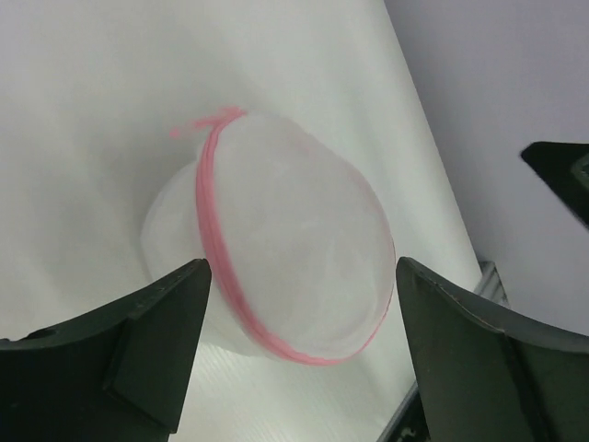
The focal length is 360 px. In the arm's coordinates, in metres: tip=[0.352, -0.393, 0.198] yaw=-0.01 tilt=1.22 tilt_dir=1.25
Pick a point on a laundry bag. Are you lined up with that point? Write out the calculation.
Laundry bag: at (285, 220)
Spot straight below the gripper: (244, 275)
Error right in the image ≈ 0.026 m
Error up in the image ≈ 0.032 m
Image right, in the arm's axes = (cos(yaw), sin(yaw)) = (cos(-0.01), sin(-0.01)) = (1.000, -0.010)
Image up, in the arm's axes = (-sin(yaw), cos(yaw)) = (0.010, 1.000)
Move = error right × image right + error up × image up = 0.026 × (1.000, -0.010) + 0.032 × (0.010, 1.000) = (0.026, 0.032) m
Goal = tip + move = (0.352, -0.393) + (0.026, 0.032) = (0.378, -0.361) m
Length of the move = √(0.026² + 0.032²) = 0.041 m
Lined up (within 0.02 m)? 0.041 ≥ 0.02, so no
